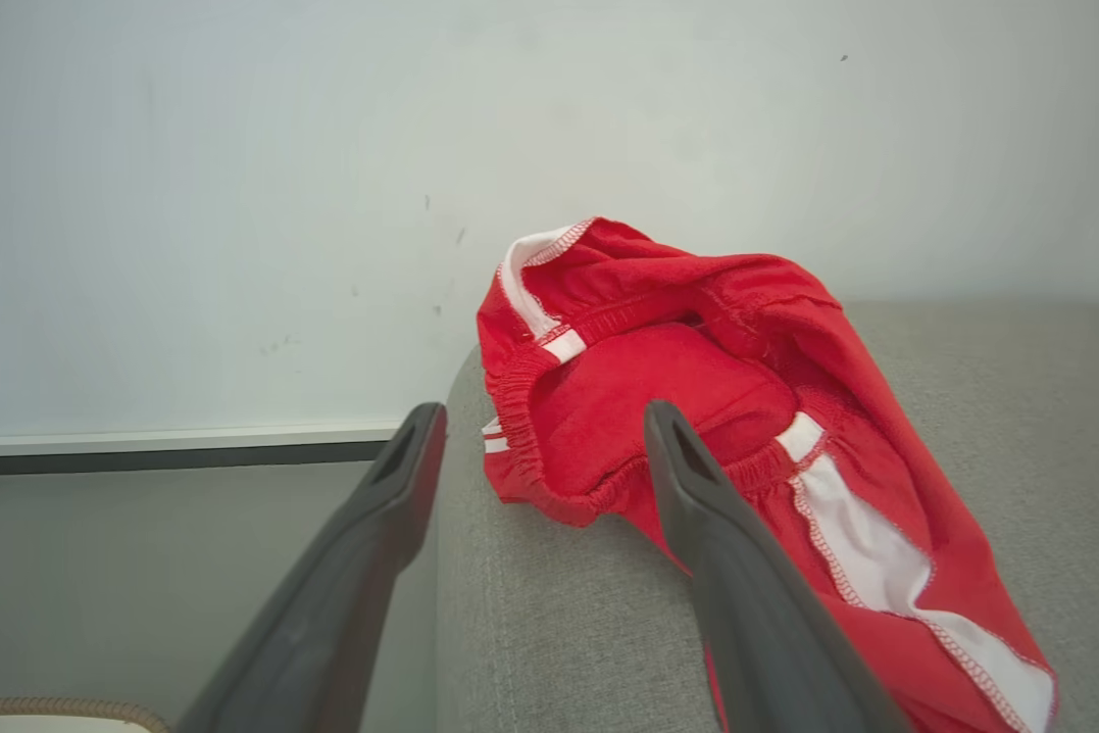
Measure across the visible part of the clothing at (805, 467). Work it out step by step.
True size ≈ 25.6 cm
Edge pixels: (488, 293), (996, 572)
Apparent size = √((996 − 488)² + (572 − 293)²) = 580 px
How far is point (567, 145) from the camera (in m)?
0.50
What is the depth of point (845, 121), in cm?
51.1
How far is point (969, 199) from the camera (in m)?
0.58
